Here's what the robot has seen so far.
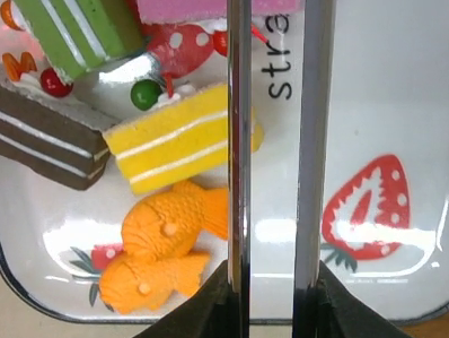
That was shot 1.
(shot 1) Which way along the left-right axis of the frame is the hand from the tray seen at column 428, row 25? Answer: left
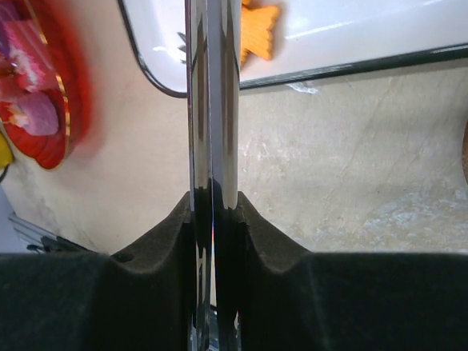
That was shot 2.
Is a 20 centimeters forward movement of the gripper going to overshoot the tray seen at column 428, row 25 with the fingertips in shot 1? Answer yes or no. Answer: yes
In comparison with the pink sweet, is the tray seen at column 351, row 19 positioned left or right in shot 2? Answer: right
